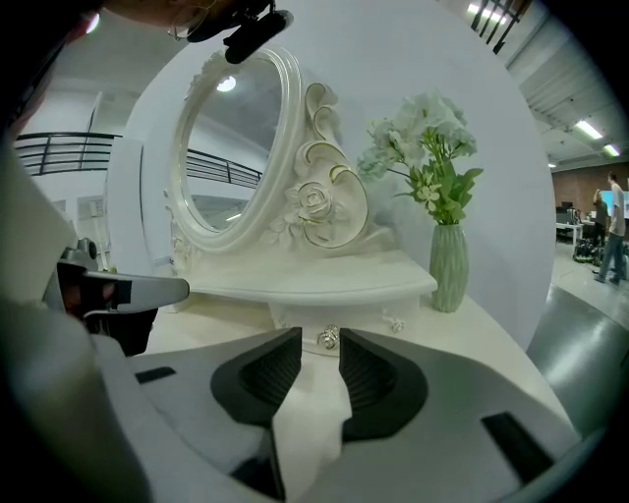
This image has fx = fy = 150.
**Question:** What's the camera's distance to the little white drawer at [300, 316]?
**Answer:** approx. 6.0 inches

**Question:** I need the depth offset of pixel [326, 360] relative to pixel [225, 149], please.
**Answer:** approx. -123.4 inches

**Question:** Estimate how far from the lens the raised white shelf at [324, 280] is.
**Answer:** approx. 5.9 inches

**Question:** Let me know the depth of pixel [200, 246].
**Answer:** approx. 13.6 inches

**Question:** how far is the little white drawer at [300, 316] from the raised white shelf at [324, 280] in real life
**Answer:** approx. 1.9 inches

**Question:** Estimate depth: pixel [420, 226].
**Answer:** approx. 9.5 inches

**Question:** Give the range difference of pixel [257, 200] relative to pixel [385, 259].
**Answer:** approx. 3.0 inches

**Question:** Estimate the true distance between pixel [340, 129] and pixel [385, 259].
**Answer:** approx. 9.0 inches

